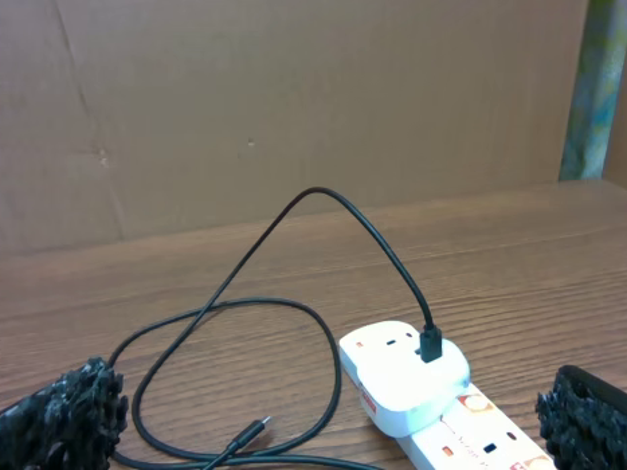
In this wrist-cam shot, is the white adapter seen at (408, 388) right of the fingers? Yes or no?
Yes.
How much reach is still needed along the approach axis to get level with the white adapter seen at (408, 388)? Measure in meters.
0.127
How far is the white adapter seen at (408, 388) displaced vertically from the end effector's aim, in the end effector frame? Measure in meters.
0.127 down
